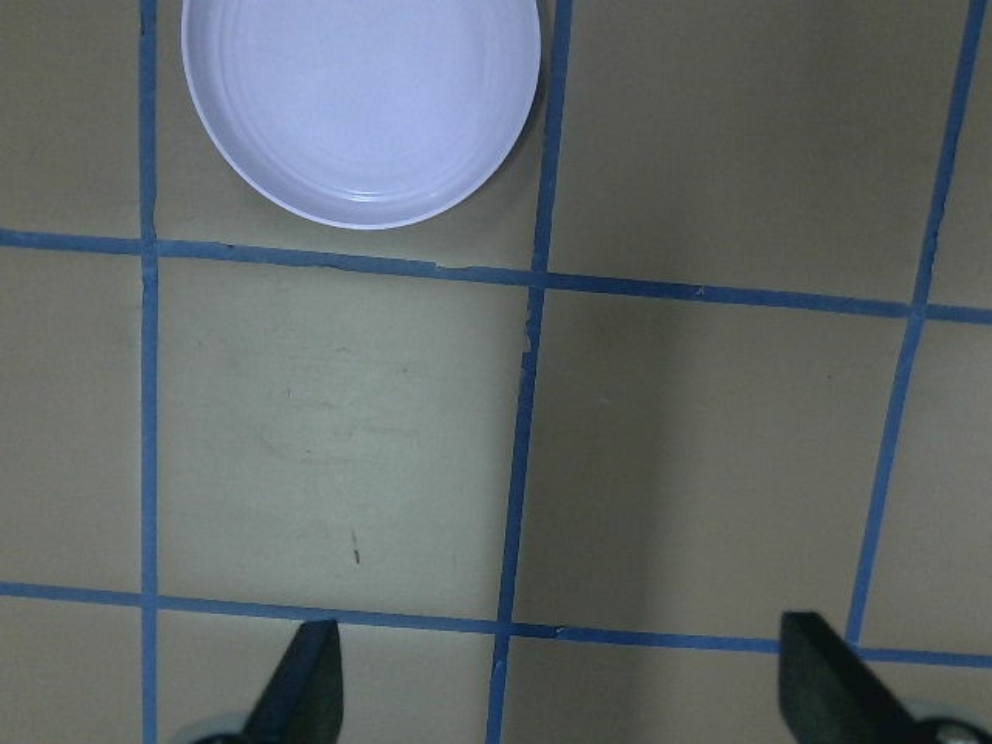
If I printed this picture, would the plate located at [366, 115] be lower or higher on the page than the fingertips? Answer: higher
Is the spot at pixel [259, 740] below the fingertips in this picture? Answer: yes
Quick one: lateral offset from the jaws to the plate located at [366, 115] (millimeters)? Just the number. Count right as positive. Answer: -94
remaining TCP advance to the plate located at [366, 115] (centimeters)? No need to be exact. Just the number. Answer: 29
